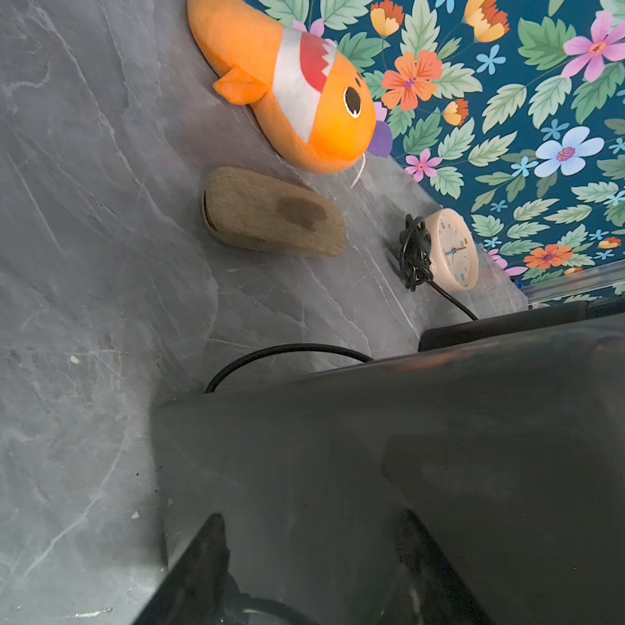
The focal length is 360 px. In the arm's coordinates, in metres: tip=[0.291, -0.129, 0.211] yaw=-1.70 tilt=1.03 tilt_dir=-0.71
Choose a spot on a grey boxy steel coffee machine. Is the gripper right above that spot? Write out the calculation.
Grey boxy steel coffee machine: pixel (461, 459)
Spot straight below the gripper: (113, 488)
Offset right in the image ≈ 0.015 m
Offset up in the image ≈ 0.015 m
Image right, in the arm's axes = (cos(yaw), sin(yaw)) = (cos(-1.70), sin(-1.70)) = (-0.129, -0.992)
Image up, in the arm's axes = (-sin(yaw), cos(yaw)) = (0.992, -0.129)
Move = offset right × image right + offset up × image up = 0.015 × (-0.129, -0.992) + 0.015 × (0.992, -0.129) = (0.013, -0.017) m
Target = tip + move = (0.291, -0.129) + (0.013, -0.017) = (0.304, -0.146) m
Length of the move = √(0.013² + (-0.017)²) = 0.021 m
Lined up (within 0.02 m)? 0.021 ≥ 0.02, so no
